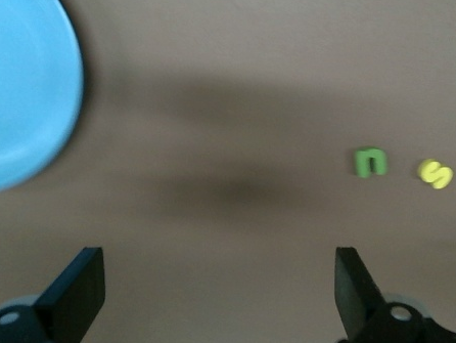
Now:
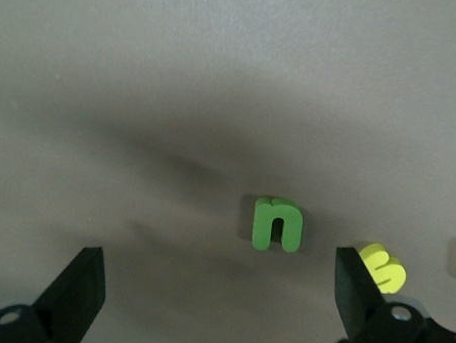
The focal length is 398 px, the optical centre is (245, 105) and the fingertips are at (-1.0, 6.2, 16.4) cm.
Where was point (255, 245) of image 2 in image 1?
[359, 175]
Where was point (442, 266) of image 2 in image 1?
out of view
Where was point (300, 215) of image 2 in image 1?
[383, 153]
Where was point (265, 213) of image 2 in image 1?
[362, 156]
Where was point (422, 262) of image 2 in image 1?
out of view
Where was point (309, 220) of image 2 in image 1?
[390, 155]
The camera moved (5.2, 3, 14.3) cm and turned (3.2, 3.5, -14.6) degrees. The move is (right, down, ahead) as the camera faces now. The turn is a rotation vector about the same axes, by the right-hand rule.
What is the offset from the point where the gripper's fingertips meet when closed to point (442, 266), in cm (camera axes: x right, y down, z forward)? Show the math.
In image 1: out of view, so can't triangulate
Depth by eye ~ 20.4 cm
Right of the camera = (x - centre x) * depth / focal length = (442 - 245) * 20.4 / 398 = 10.1 cm
Down from the camera = (y - centre y) * depth / focal length = (266 - 105) * 20.4 / 398 = 8.3 cm
From the fingertips = (right, down, depth) - fingertips = (10.1, 8.3, 20.4) - (-1.0, 6.2, 16.4) = (11.1, 2.1, 4.0) cm
Between the fingers? no
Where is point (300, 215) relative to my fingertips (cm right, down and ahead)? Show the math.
In image 1: (383, 153)
Lens distortion: small
Without the rotation = (383, 153) rotated by (-3.2, -3.5, 14.6) degrees = (339, 204)
Disparity in x = 339 - 300 = 39 px
Pixels from centre = 339 - 245 = 94 px
Depth = (focal length * move right - pixels from centre * move ahead) / disparity = (398 * 5.2 - 94 * 14.3) / 39 = (2069.6 - 1344.2) / 39 = 725.4 / 39 = 18.6 cm
Right of the camera = (x - centre x) * depth / focal length = (300 - 245) * 18.6 / 398 = 2.6 cm
Down from the camera = (y - centre y) * depth / focal length = (215 - 105) * 18.6 / 398 = 5.1 cm
From the fingertips = (right, down, depth) - fingertips = (2.6, 5.1, 18.6) - (-1.0, 6.2, 16.4) = (3.6, -1.1, 2.2) cm
Between the fingers? no
